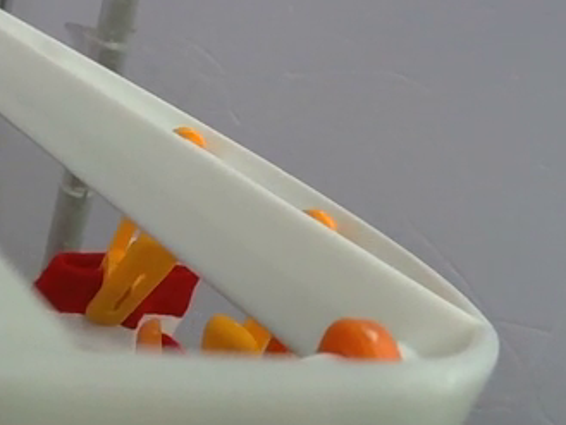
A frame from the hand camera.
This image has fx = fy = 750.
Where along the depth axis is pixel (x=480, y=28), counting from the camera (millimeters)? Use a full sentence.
Looking through the camera, pixel (x=480, y=28) is about 567 millimeters away.
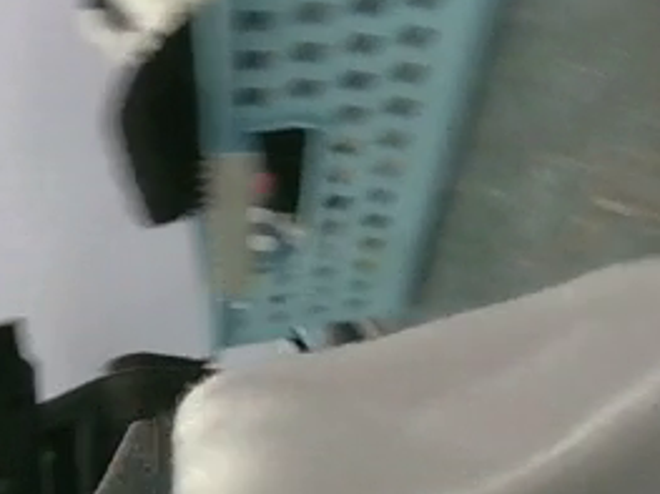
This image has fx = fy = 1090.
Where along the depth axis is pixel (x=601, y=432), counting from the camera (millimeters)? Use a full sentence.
Looking through the camera, pixel (x=601, y=432) is about 116 millimeters away.
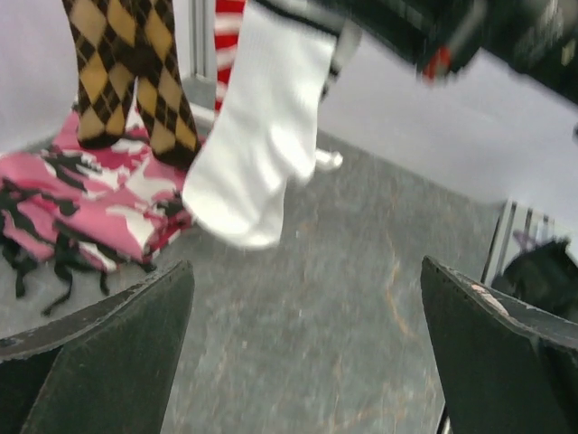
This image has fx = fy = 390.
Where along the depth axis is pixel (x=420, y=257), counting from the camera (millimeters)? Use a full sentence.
Looking through the camera, pixel (x=420, y=257) is about 580 millimeters away.
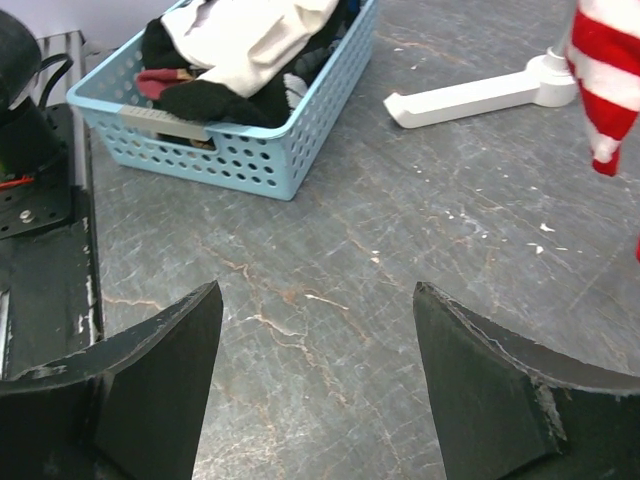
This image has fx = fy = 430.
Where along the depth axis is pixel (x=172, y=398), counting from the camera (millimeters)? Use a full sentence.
Looking through the camera, pixel (x=172, y=398) is about 98 millimeters away.
